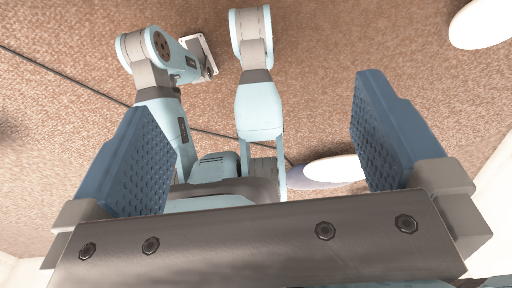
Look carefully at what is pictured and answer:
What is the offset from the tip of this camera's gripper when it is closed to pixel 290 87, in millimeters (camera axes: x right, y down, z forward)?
(195, -304, 1340)

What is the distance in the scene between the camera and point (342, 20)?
1202mm

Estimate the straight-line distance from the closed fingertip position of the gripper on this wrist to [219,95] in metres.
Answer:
1.42

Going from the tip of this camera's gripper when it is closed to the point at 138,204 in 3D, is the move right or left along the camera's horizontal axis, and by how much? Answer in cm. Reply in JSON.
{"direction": "left", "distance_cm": 4.7}

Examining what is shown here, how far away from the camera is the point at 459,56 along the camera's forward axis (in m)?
1.34

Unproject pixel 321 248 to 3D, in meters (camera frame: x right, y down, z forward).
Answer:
(0.015, 0.023, 0.058)

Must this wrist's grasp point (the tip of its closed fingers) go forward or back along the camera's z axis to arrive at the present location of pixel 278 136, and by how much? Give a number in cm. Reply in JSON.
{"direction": "forward", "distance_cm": 62.8}

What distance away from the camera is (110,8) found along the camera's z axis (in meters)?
1.16

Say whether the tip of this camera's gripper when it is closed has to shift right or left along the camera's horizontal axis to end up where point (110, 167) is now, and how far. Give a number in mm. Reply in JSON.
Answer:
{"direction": "left", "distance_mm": 53}

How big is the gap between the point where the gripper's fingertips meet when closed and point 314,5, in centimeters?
121.2

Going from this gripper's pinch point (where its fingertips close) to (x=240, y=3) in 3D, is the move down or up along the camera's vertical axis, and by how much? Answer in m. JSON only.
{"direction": "up", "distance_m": 0.601}

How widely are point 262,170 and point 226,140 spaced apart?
1.04 meters

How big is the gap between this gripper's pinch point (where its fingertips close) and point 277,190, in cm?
62.1

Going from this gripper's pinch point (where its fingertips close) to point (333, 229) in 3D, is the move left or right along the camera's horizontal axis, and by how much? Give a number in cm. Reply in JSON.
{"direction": "right", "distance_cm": 1.9}

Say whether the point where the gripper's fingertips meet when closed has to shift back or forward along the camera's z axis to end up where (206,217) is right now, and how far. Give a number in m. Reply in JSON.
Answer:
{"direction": "back", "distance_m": 0.062}

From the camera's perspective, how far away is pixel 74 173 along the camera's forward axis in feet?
6.71

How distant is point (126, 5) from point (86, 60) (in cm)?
39.7

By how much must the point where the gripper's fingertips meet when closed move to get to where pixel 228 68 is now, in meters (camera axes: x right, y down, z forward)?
(-0.143, -0.385, 1.248)

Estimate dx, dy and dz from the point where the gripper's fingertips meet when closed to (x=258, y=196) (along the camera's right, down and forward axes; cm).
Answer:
(0.8, 15.4, 57.5)

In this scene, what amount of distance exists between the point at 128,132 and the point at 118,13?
133.0 cm
